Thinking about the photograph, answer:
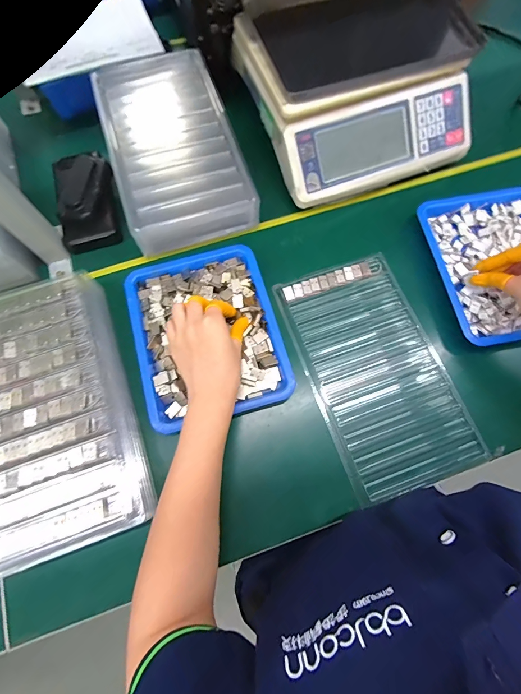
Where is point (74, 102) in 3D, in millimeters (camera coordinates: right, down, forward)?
(-294, -388, 512)

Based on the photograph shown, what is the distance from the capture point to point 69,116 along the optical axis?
523mm

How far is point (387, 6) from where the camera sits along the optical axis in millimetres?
528

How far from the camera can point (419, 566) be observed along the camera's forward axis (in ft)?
0.683

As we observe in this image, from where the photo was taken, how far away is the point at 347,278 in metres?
0.443

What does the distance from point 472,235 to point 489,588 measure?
0.444m

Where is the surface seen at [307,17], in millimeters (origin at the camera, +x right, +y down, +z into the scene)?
(87, -616, 601)

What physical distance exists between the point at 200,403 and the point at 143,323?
0.149 metres

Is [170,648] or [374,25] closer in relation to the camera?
[170,648]

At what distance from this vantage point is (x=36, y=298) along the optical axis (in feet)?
1.251

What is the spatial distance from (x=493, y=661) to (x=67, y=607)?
402 millimetres

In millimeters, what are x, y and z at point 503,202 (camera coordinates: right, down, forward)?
(352, -209, 467)

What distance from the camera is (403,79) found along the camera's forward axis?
0.423 metres

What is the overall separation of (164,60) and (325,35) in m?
0.335

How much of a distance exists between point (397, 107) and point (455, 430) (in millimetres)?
430

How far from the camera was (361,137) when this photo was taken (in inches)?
17.21

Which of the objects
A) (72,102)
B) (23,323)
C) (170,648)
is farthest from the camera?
(72,102)

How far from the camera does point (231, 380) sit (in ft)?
1.077

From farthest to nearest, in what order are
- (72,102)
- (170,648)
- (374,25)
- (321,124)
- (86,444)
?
(374,25)
(72,102)
(321,124)
(86,444)
(170,648)

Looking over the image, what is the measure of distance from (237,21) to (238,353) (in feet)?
1.549

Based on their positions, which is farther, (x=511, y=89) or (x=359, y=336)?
(x=511, y=89)

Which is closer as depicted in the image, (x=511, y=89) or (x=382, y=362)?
(x=382, y=362)

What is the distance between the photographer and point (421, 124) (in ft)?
1.484
